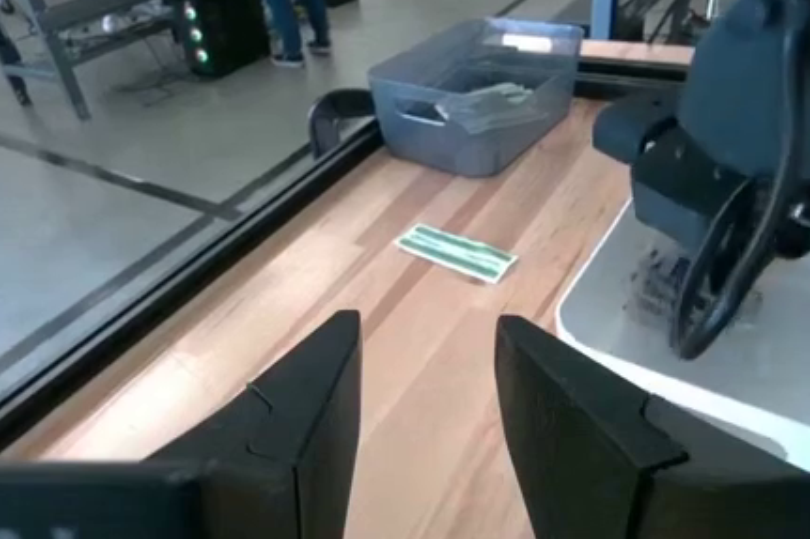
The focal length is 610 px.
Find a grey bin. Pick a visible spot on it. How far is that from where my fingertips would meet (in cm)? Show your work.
Where the fingertips would meet: at (440, 347), depth ≈ 11.0 cm
Grey bin: at (440, 123), depth ≈ 52.6 cm
Ahead = object depth − fingertip depth = 52.6 − 11.0 = 41.6 cm
Right of the fingertips ≈ 3.9 cm
Down from the fingertips ≈ -12.1 cm
Total distance = √(ahead² + right² + down²) = √(41.6² + 3.9² + (-12.1)²) = 43.5 cm
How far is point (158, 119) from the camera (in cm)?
315.4
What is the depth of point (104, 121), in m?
3.242
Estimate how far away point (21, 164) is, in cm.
290.0
